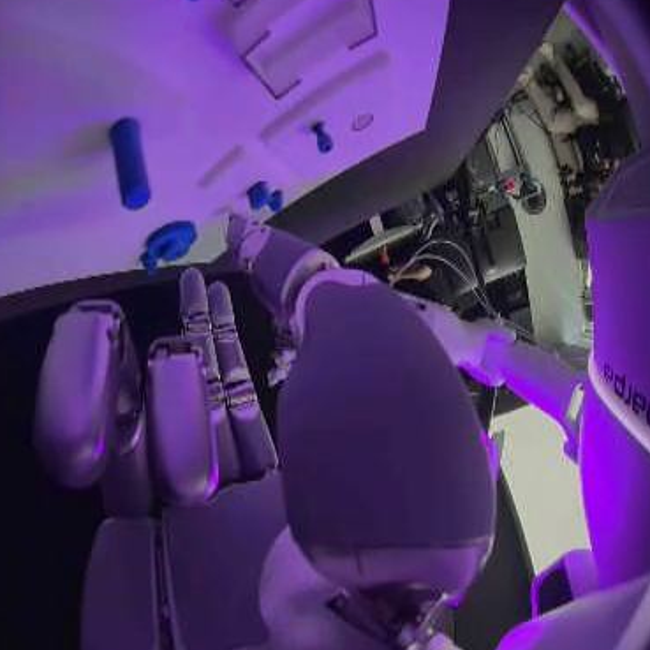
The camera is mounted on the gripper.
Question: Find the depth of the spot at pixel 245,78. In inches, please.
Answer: 4.4 inches

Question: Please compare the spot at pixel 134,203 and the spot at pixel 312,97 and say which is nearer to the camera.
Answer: the spot at pixel 134,203

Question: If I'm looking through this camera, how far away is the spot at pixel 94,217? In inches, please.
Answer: 4.8 inches

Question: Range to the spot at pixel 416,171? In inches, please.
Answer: 17.5 inches

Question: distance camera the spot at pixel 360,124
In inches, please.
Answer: 8.1 inches

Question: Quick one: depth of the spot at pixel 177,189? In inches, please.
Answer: 6.7 inches

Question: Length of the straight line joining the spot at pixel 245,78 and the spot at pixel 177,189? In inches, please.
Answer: 4.2 inches

